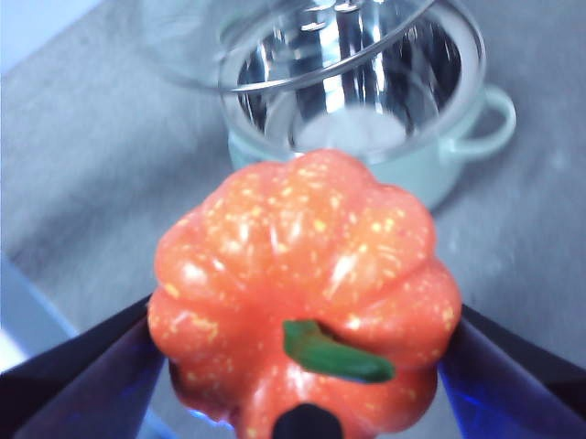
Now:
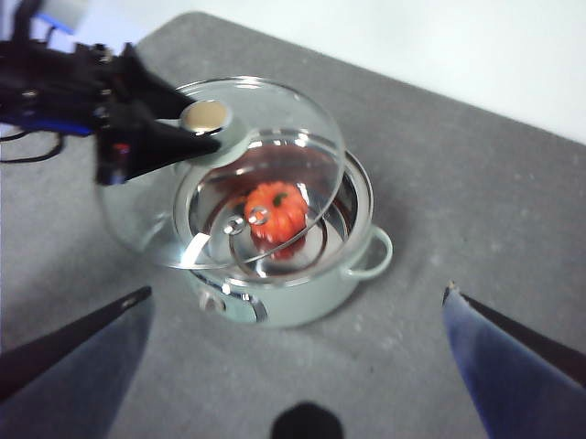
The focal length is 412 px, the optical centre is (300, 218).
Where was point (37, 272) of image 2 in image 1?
[74, 183]
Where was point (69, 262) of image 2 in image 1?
[108, 173]
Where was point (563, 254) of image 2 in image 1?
out of view
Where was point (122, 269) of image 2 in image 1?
[165, 179]
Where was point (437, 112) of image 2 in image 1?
out of view
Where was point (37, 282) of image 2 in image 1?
[75, 193]
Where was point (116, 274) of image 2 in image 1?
[159, 184]
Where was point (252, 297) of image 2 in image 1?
hidden
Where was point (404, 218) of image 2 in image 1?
hidden
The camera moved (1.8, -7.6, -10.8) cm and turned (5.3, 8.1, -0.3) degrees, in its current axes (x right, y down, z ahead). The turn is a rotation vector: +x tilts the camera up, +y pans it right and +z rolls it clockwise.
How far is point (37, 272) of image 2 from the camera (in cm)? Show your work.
Same point in image 1: (74, 183)
Lens distortion: small
Corrected for the turn = (74, 183) rotated by (-5.3, -8.1, 0.3) degrees = (-8, 218)
Parallax in y = 218 - 272 = -54 px
Pixels from centre = 218 - 218 = 0 px
Depth = (focal length * move down - pixels from centre * move ahead) / parallax = (412 * (-7.6) - 0 * (-10.8)) / (-54) = (-3131.2 - 0) / (-54) = -3131.2 / (-54) = 58.0 cm
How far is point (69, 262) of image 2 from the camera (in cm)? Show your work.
Same point in image 1: (108, 173)
Lens distortion: small
Corrected for the turn = (108, 173) rotated by (-5.3, -8.1, 0.3) degrees = (33, 208)
Parallax in y = 208 - 262 = -54 px
Pixels from centre = 208 - 218 = -10 px
Depth = (focal length * move down - pixels from centre * move ahead) / parallax = (412 * (-7.6) - (-10) * (-10.8)) / (-54) = (-3131.2 - 108) / (-54) = -3239.2 / (-54) = 60.0 cm
